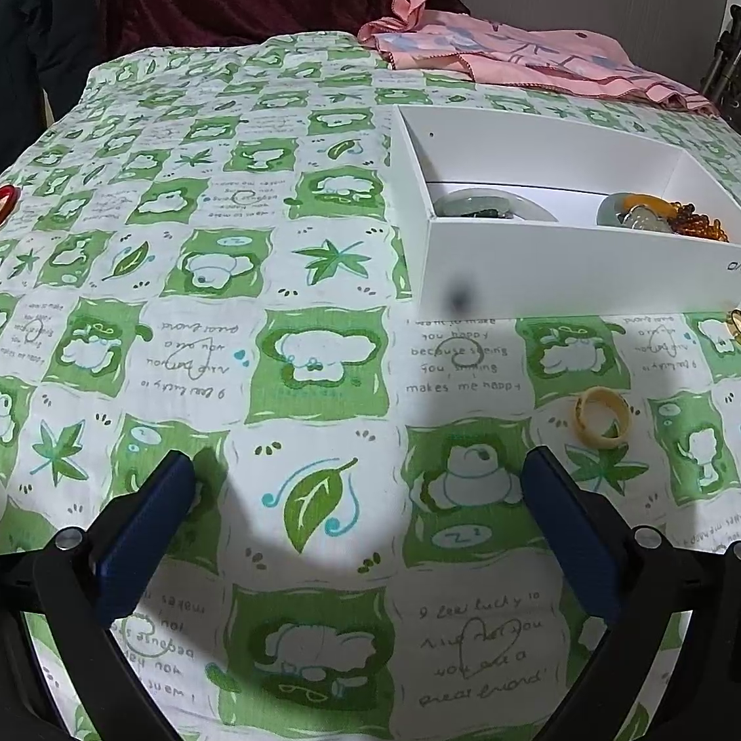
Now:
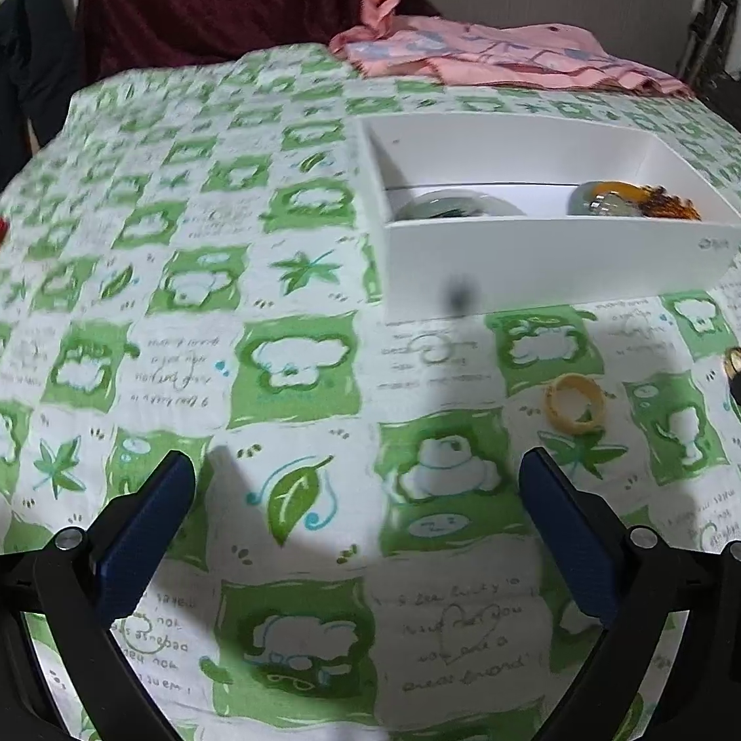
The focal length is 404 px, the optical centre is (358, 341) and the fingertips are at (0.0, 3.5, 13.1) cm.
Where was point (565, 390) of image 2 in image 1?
[593, 404]
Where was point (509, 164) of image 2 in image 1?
[541, 167]
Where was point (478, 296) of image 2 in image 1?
[510, 301]
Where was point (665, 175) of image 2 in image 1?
[694, 192]
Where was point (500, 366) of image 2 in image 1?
[529, 375]
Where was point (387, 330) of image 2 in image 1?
[417, 329]
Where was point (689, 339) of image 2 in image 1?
[711, 359]
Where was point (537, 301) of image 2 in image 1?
[566, 310]
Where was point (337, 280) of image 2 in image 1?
[365, 273]
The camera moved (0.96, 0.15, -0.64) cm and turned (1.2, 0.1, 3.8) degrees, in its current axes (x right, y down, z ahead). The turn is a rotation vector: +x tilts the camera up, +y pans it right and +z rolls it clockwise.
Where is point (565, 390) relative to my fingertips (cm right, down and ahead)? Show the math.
In image 1: (593, 404)
Lens distortion: too large to triangulate
Estimated depth ≈ 12.8 cm
Right of the camera ≈ 7.2 cm
Down from the camera ≈ 1.7 cm
From the fingertips = (right, down, depth) - fingertips = (7.2, 1.7, 12.8) - (0.0, 3.5, 13.1) = (7.2, -1.8, -0.3) cm
Between the fingers? no
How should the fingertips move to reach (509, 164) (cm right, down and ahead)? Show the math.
In image 1: (541, 167)
Lens distortion: too large to triangulate
Estimated depth ≈ 19.7 cm
Right of the camera ≈ 8.3 cm
Down from the camera ≈ -9.8 cm
From the fingertips = (right, down, depth) - fingertips = (8.3, -9.8, 19.7) - (0.0, 3.5, 13.1) = (8.3, -13.3, 6.6) cm
Between the fingers? no
